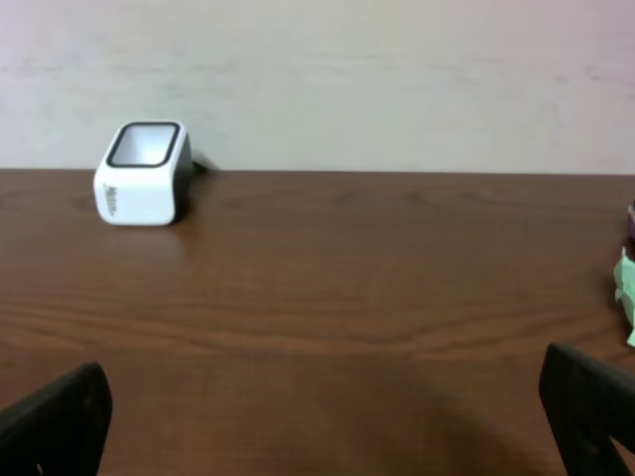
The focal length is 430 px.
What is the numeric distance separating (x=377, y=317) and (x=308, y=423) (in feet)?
0.37

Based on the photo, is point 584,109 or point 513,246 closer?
point 513,246

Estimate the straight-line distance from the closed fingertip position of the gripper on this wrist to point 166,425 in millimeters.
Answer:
218

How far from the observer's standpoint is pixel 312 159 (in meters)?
0.60

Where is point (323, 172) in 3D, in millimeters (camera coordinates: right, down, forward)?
(8, -93, 612)

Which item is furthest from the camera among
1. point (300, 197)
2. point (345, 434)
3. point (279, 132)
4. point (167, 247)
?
point (279, 132)

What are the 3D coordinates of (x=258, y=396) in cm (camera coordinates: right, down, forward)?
(-4.0, 10.7, 29.0)

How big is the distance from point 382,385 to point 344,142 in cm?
37.1

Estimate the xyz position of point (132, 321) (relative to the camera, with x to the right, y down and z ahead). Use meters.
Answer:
(-0.152, 0.069, 0.351)

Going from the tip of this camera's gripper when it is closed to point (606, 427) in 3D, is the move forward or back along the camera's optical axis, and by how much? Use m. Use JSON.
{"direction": "back", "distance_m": 0.019}

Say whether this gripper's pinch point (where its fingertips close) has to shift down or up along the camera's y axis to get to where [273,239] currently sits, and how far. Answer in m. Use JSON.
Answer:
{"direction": "up", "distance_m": 0.032}

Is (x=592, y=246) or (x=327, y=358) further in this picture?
(x=592, y=246)

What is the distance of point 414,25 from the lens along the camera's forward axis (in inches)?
19.98

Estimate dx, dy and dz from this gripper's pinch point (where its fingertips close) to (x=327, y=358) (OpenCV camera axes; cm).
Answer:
(0.8, 5.5, 22.3)

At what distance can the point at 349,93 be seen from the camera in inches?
21.68

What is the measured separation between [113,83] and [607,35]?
0.62m

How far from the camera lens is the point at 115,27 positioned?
51.8cm

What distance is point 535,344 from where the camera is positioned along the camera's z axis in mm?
330

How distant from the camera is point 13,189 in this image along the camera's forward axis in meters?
0.56

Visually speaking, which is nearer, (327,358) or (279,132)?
(327,358)

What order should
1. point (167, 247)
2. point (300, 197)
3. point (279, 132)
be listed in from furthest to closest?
1. point (279, 132)
2. point (300, 197)
3. point (167, 247)

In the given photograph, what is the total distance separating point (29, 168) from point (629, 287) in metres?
0.74

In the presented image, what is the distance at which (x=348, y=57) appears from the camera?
0.53 m

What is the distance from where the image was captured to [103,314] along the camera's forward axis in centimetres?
35.9

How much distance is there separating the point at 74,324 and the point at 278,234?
0.21 m

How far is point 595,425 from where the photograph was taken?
0.258 ft

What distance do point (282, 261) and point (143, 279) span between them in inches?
5.19
